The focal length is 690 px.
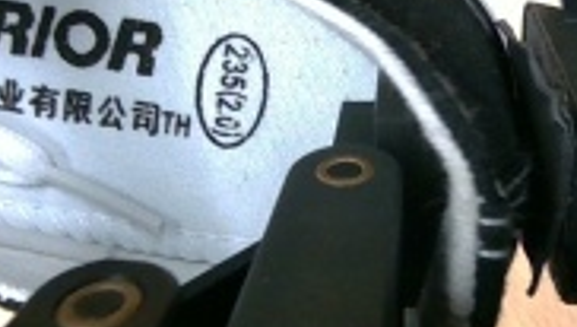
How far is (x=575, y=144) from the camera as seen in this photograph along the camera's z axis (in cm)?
7.7

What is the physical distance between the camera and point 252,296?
0.06 metres

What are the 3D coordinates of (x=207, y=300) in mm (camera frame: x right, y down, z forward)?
(-8, 13, 74)

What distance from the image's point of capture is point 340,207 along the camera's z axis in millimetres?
74

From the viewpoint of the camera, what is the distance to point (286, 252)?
0.225 feet

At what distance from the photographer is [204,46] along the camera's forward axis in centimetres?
12.6

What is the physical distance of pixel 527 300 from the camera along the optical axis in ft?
0.50

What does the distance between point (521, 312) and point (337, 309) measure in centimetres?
10.6

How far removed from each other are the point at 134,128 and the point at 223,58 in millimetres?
21

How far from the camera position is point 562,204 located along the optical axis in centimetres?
8.2

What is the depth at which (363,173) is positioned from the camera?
0.08m

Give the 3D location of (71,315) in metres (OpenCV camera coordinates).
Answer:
(-0.018, 0.013, 0.067)

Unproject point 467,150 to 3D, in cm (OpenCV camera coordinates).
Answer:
(2.2, -0.1, 8.2)

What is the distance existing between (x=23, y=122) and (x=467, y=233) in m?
0.09

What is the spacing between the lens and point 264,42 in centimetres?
12.3
